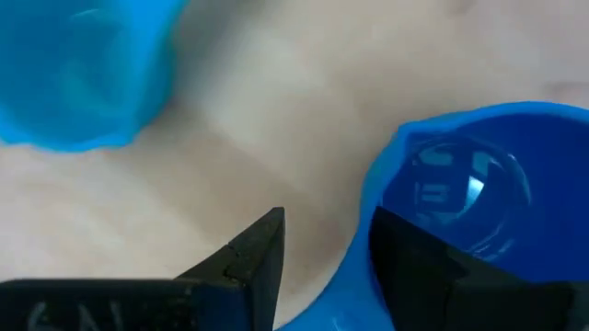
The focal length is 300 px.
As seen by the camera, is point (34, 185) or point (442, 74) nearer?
point (442, 74)

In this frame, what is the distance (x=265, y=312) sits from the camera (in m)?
0.074

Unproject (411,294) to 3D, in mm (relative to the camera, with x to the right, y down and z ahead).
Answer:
(28, 31, 73)

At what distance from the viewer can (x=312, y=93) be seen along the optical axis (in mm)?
123

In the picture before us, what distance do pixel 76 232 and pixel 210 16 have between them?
0.129 metres

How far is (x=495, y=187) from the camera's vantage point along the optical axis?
0.372 ft

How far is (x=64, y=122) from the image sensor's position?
0.112 metres

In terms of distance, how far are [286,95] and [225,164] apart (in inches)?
1.64

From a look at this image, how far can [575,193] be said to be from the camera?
0.331 ft

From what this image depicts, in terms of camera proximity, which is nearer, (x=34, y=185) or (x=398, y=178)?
(x=398, y=178)

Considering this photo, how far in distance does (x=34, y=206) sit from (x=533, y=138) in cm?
22.6

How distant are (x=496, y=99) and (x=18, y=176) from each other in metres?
0.225

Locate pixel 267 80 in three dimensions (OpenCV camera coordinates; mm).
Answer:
(-12, -37, 124)

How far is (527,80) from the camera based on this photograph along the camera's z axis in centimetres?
11.1

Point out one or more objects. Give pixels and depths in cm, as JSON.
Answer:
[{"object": "blue cup", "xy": [469, 192], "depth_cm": 11.6}]

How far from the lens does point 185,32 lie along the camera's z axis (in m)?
0.124

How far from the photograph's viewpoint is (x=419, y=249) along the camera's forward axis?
0.232 feet
